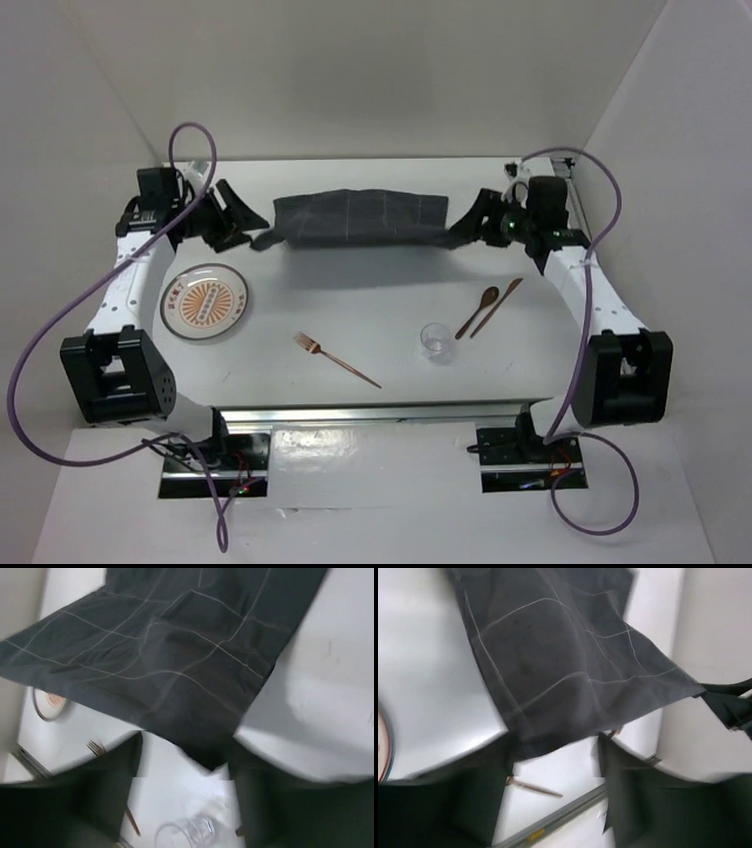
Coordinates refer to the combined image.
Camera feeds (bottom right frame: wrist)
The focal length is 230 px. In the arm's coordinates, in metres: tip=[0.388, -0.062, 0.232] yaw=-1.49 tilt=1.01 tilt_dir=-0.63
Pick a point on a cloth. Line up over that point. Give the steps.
Cloth: at (560, 673)
Where the gripper would land: (443, 701)
Gap right in the image ≈ 0.035 m
Gap up in the image ≈ 0.039 m
Image right, in the arm's axes = (cos(yaw), sin(yaw)) = (cos(-1.49), sin(-1.49)) = (0.081, -0.997)
Image up, in the arm's axes = (-sin(yaw), cos(yaw)) = (0.997, 0.081)
Move = gap right × image right + gap up × image up = 0.035 × (0.081, -0.997) + 0.039 × (0.997, 0.081) = (0.042, -0.032) m
Target = tip + move = (0.388, -0.062) + (0.042, -0.032) = (0.430, -0.094) m
Distance to move = √(0.042² + (-0.032)²) = 0.053 m
Lined up before moving (within 0.02 m)? 0.053 ≥ 0.02, so no
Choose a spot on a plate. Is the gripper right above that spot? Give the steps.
Plate: at (382, 749)
Where the gripper would land: (443, 701)
Gap right in the image ≈ -0.069 m
Gap up in the image ≈ -0.044 m
Image right, in the arm's axes = (cos(yaw), sin(yaw)) = (cos(-1.49), sin(-1.49)) = (0.081, -0.997)
Image up, in the arm's axes = (-sin(yaw), cos(yaw)) = (0.997, 0.081)
Move = gap right × image right + gap up × image up = -0.069 × (0.081, -0.997) + (-0.044) × (0.997, 0.081) = (-0.049, 0.065) m
Target = tip + move = (0.388, -0.062) + (-0.049, 0.065) = (0.339, 0.003) m
Distance to move = √((-0.049)² + 0.065²) = 0.081 m
Lined up (within 0.02 m)? 0.081 ≥ 0.02, so no
